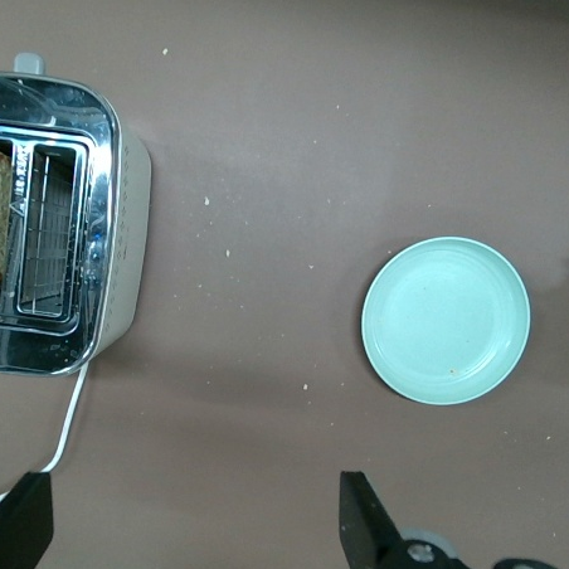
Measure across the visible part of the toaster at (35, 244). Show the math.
True size ≈ 24.4 cm
Edges: (26, 373), (48, 77)
Apparent size = √((48 − 26)² + (373 − 77)²) = 297 px
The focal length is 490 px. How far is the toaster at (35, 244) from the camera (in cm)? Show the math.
Distance = focal length × true size ÷ apparent size = 490 × 24.4 ÷ 297 = 40.3 cm
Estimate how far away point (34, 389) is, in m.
0.600
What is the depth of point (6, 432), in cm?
60.5
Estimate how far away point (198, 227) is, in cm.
58.1
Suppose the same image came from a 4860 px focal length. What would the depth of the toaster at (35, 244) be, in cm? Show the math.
Distance = focal length × true size ÷ apparent size = 4860 × 24.4 ÷ 297 = 399.3 cm
